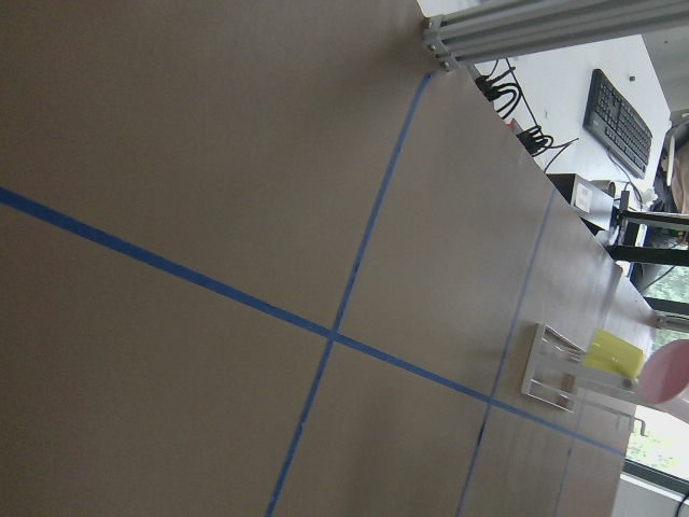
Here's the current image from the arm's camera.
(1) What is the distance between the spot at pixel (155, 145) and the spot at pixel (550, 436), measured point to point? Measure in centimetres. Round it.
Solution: About 95 cm apart.
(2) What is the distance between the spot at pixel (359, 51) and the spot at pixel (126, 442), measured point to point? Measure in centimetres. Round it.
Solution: About 45 cm apart.
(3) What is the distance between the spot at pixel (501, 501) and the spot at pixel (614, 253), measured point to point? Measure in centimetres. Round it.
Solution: About 74 cm apart.
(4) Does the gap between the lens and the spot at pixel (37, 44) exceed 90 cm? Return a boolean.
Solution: False
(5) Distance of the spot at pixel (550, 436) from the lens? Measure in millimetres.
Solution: About 1020 mm.
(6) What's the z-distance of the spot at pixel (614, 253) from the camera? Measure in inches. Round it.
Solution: 52 in from the camera.
